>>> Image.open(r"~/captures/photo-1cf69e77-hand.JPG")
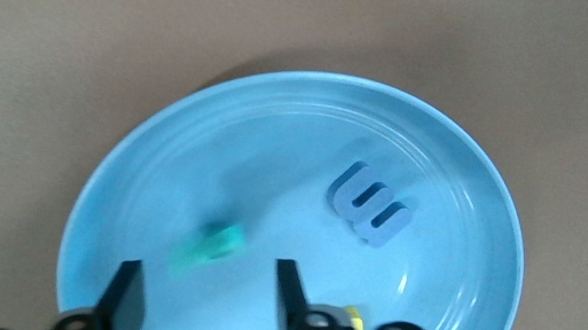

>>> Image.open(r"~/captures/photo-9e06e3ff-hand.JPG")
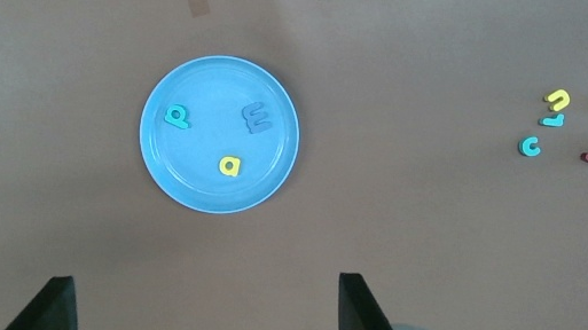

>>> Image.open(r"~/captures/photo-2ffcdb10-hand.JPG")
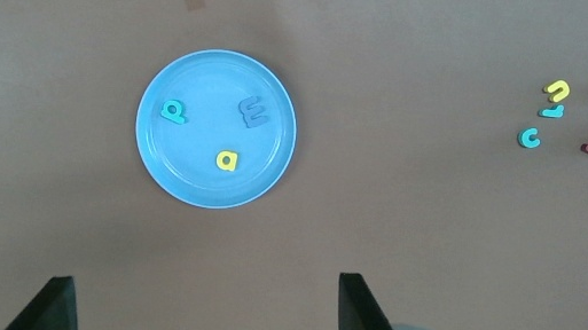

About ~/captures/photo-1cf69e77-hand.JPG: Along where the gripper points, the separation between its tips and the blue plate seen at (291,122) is 0.026 m.
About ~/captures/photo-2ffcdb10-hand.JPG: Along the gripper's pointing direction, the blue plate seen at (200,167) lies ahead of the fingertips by 0.406 m.
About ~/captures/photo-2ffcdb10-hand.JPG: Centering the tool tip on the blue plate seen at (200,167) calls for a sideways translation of 0.039 m left.
